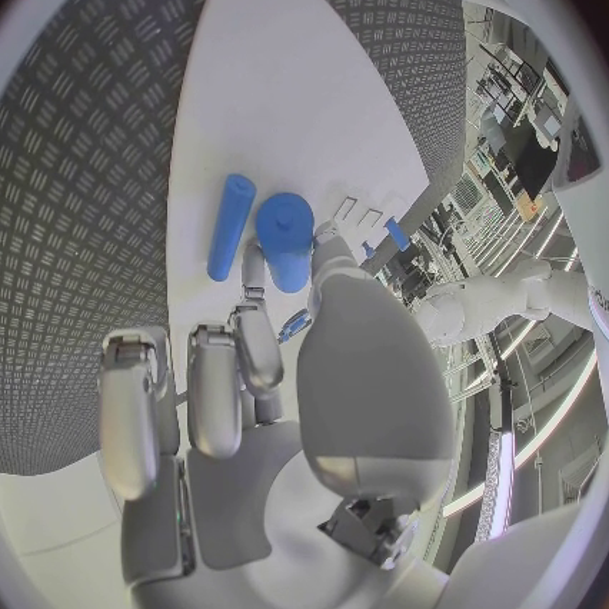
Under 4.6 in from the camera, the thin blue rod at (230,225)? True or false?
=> true
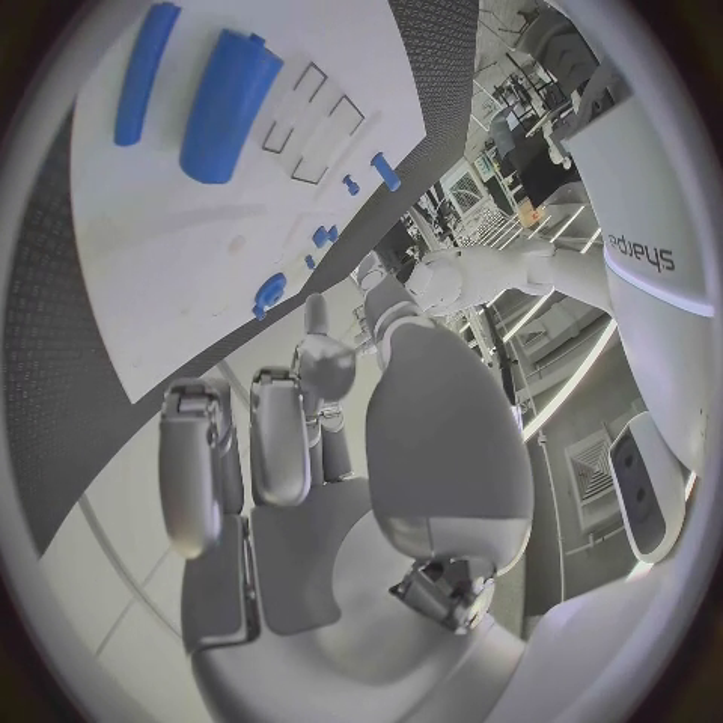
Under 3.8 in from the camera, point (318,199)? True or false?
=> false
